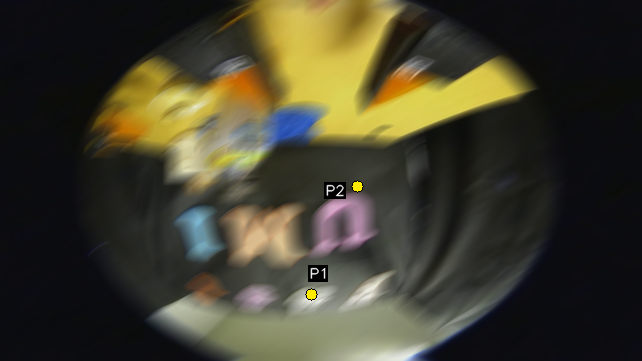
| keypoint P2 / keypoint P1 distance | 0.777 meters |
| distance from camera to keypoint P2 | 0.736 meters |
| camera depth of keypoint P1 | 0.720 meters |
